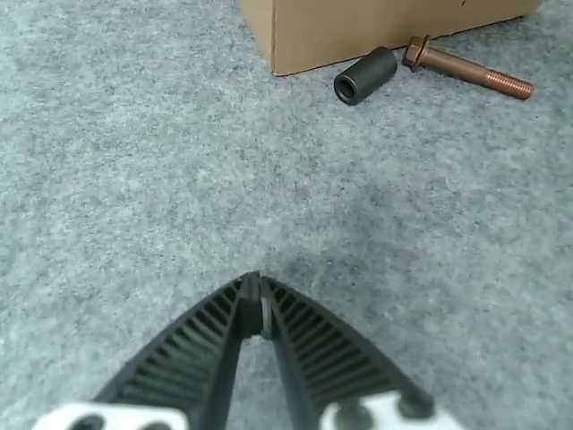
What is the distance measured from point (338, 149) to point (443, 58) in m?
0.085

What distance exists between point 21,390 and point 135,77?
16.4 centimetres

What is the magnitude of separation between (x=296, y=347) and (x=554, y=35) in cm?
28.2

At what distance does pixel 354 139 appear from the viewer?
0.712ft

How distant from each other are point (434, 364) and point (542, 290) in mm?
64

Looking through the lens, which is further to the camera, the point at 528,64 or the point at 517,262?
the point at 528,64

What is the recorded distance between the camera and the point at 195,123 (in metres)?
0.216

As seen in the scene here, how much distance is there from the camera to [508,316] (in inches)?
7.02

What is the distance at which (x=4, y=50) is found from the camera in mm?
232

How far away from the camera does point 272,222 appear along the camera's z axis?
19.2 cm

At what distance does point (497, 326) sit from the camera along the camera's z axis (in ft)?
0.578

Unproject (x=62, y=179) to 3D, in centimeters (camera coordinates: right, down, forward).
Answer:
(-10.8, -1.7, 19.7)

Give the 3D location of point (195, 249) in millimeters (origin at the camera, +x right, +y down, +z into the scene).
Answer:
(-41, 16, 185)

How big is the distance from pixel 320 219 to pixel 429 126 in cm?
8.6

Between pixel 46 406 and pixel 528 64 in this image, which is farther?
pixel 528 64

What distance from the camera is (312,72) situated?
23.8 centimetres

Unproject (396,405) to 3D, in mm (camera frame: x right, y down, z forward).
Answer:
(21, 36, 76)

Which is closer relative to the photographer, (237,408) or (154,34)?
(237,408)

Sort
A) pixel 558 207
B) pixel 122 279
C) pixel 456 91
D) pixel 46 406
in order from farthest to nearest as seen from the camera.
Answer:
1. pixel 456 91
2. pixel 558 207
3. pixel 122 279
4. pixel 46 406

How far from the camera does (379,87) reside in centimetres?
23.5

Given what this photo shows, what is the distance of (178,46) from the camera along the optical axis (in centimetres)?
24.2

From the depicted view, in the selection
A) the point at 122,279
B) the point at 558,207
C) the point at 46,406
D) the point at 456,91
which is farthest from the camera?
the point at 456,91

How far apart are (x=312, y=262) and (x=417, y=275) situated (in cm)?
4.8
